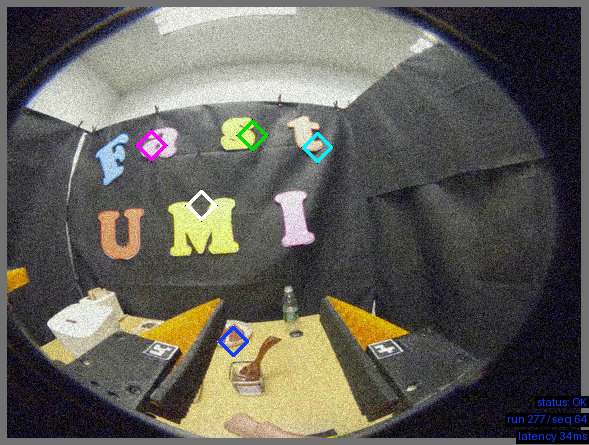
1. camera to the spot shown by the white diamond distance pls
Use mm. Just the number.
898
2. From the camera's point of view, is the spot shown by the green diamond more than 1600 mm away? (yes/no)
No
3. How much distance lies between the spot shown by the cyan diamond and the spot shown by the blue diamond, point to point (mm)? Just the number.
1183
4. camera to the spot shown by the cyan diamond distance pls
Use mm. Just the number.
1071
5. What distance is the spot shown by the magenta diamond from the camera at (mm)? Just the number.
821
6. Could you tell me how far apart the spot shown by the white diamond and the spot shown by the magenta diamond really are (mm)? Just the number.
556
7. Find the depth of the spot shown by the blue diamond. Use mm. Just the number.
571
